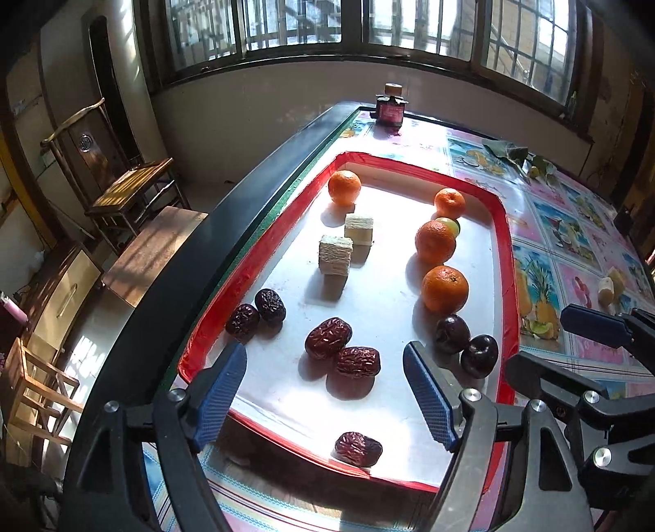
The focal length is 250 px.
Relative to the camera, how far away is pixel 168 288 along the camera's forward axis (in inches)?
7.96

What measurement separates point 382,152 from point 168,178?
1255mm

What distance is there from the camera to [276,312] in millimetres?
172

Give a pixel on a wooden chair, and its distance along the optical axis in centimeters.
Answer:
[131,192], 86.5 centimeters

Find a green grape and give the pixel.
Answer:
(450, 224)

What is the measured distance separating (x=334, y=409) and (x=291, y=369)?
39mm

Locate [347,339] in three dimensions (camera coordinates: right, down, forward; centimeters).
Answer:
(1.5, 4.0, 15.8)

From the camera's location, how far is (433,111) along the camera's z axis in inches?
37.27

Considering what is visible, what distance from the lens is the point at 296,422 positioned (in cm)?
13.8

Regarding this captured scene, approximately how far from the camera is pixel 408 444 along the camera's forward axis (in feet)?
0.41

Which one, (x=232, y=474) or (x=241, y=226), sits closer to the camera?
(x=232, y=474)

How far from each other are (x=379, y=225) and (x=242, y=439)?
21.9 centimetres

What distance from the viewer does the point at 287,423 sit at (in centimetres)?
13.8

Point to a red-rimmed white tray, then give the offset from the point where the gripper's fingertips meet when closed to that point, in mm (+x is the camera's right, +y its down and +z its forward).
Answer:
[507,254], offset (173, -56, 61)

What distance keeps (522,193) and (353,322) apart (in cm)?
36.6

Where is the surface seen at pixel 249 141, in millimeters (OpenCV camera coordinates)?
(-459, -824, 1331)

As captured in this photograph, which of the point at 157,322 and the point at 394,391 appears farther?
the point at 157,322

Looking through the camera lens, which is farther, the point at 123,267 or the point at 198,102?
the point at 198,102

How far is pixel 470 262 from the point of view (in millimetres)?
213

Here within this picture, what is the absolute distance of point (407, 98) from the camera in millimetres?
935
